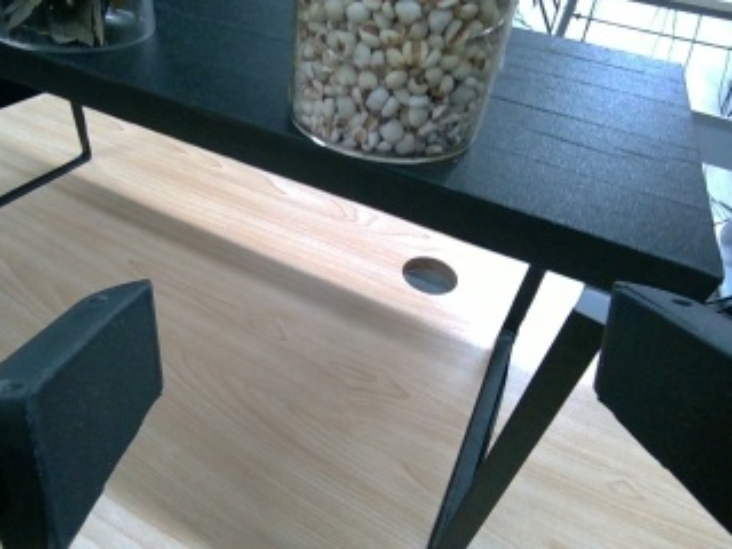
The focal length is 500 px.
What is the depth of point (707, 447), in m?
0.07
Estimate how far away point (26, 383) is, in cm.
6.0
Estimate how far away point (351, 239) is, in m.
0.47
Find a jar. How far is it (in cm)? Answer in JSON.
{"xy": [396, 58], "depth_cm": 12.9}
